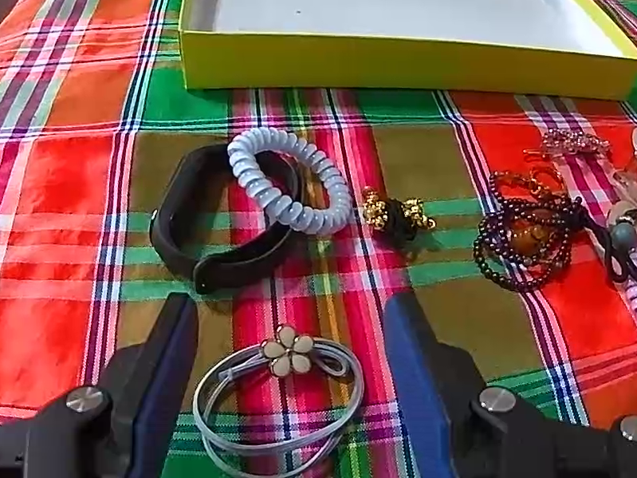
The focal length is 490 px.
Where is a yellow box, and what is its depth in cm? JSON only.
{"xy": [280, 9], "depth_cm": 30.2}
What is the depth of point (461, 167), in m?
0.215
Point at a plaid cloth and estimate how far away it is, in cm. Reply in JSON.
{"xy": [18, 264], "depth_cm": 17.1}
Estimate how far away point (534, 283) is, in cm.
17.3
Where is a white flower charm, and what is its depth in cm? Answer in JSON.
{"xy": [289, 351], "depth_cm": 14.6}
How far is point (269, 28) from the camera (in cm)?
28.5
